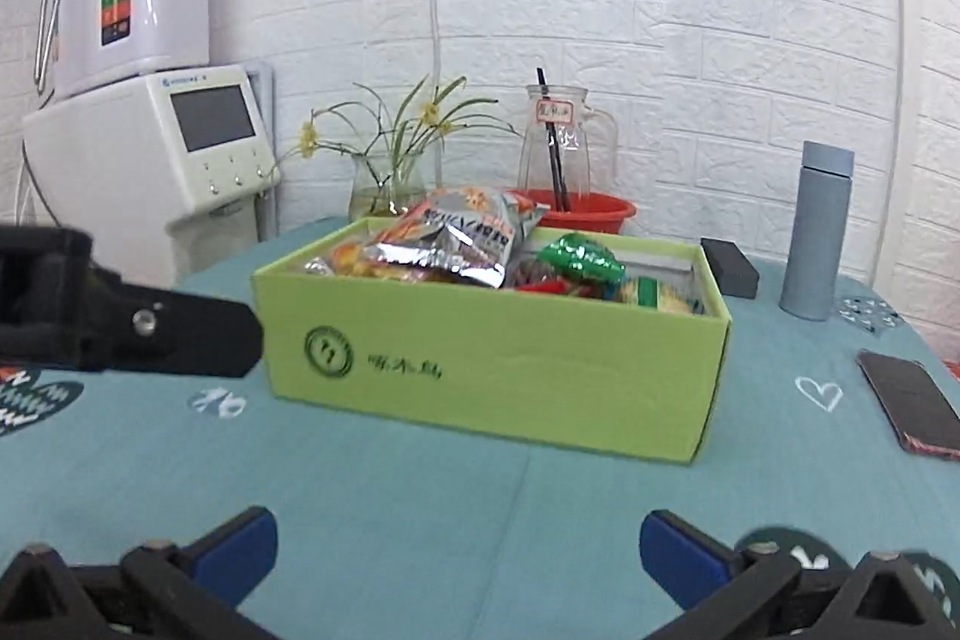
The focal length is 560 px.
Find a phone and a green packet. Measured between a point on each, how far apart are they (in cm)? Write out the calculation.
Phone: at (926, 425), depth ≈ 31.2 cm
Green packet: at (577, 257), depth ≈ 32.8 cm
Gap across the image ≈ 30.0 cm
Depth gap = 32.8 - 31.2 = 1.6 cm
Total distance = sqrt(gap across the image^2 + depth gap^2) = sqrt(30.0^2 + 1.6^2) = 30.0 cm
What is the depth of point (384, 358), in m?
0.326
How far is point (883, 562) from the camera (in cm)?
7.2
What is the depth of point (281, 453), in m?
0.316
